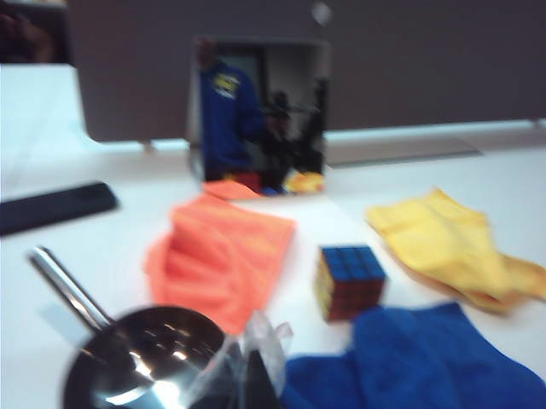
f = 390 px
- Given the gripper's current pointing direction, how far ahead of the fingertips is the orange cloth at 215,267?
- 27.6 centimeters
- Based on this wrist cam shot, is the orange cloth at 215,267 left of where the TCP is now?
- Yes
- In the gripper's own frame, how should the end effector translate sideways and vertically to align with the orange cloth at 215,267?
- Left 6.5 centimeters and down 18.9 centimeters
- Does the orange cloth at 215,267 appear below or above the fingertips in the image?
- Above
